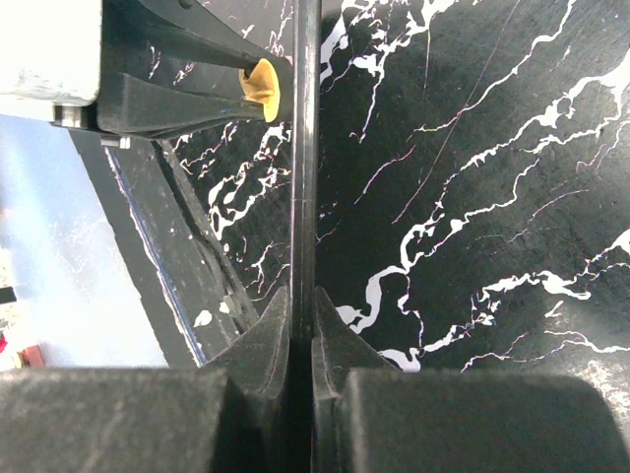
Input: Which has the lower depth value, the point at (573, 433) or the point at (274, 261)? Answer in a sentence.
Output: The point at (573, 433) and the point at (274, 261) differ in depth, and the closer of them is the point at (573, 433).
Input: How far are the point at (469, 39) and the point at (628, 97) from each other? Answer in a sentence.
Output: The 3D distance between the point at (469, 39) and the point at (628, 97) comes to 0.08 m.
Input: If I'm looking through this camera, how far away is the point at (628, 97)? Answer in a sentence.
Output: The point at (628, 97) has a depth from the camera of 0.19 m.
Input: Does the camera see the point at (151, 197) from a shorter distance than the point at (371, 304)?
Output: no
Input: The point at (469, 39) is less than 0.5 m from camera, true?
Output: yes
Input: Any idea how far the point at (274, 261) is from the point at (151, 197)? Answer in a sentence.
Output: Measured in 3D, the distance from the point at (274, 261) to the point at (151, 197) is 0.18 m.
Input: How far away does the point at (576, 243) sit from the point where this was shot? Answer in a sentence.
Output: The camera is separated from the point at (576, 243) by 0.20 m.
